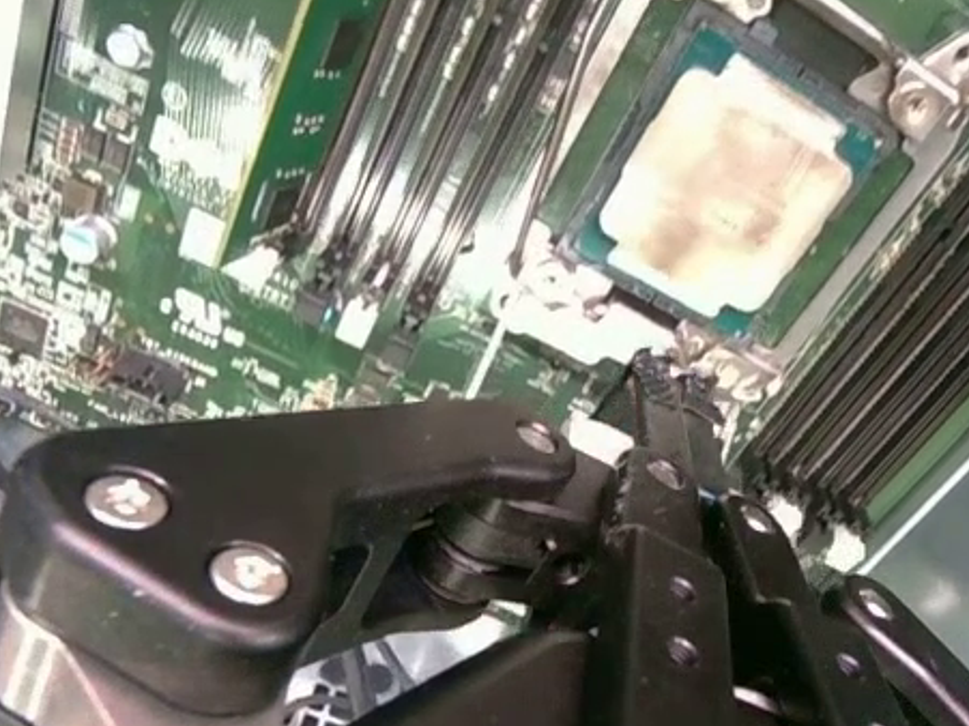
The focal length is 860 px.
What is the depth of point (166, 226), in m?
0.193
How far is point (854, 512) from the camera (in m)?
0.226
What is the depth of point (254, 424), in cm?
8.7
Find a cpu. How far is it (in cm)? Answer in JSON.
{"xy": [742, 166], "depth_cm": 17.6}
